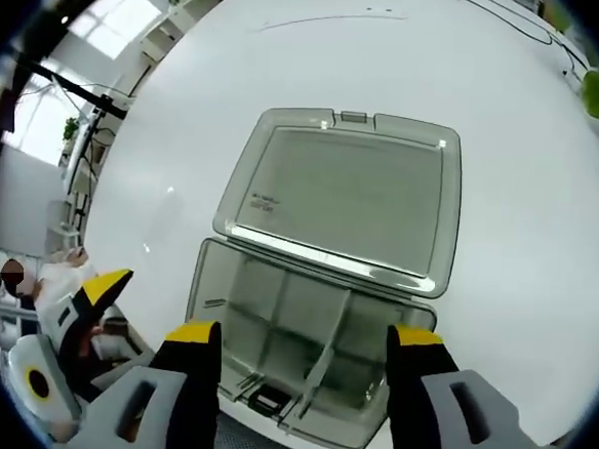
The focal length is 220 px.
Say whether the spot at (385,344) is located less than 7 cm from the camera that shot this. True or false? false
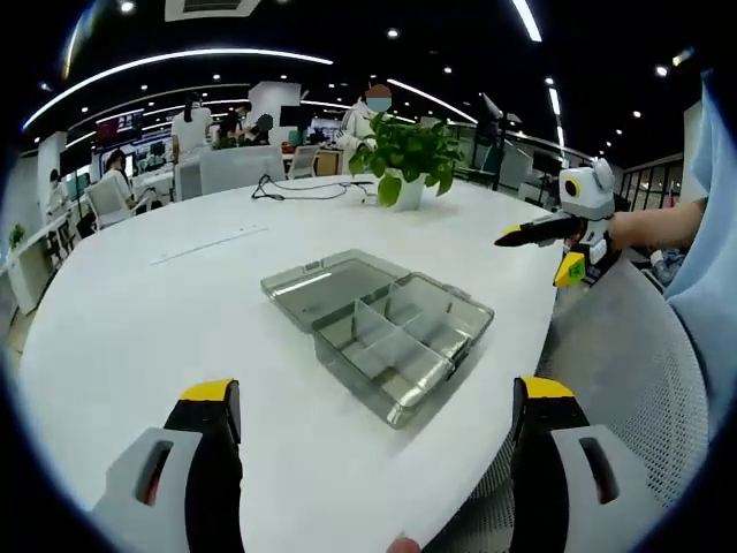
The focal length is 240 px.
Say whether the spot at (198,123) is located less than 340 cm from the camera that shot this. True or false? true
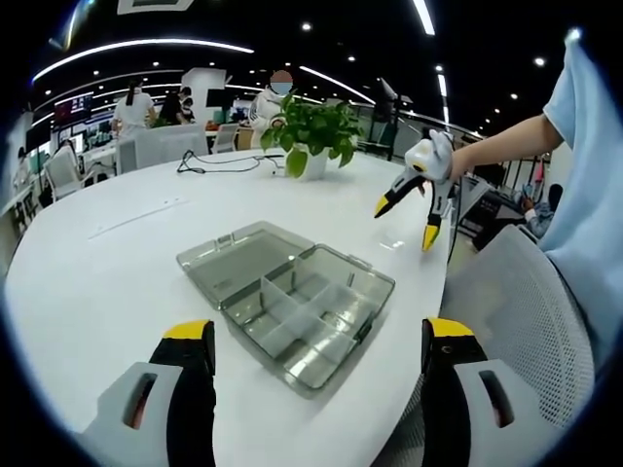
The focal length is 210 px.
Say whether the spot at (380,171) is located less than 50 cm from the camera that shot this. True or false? false
